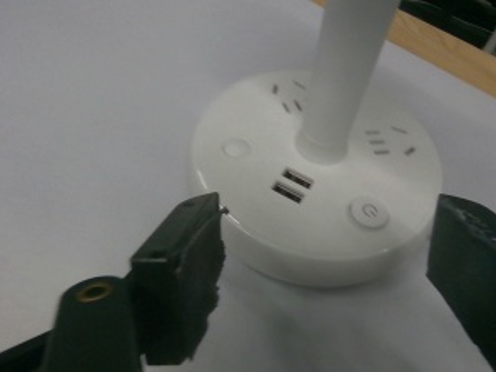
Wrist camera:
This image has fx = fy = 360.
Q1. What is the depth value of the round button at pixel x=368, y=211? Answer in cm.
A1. 14.7 cm.

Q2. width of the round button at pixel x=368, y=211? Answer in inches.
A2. Around 0.6 in across.

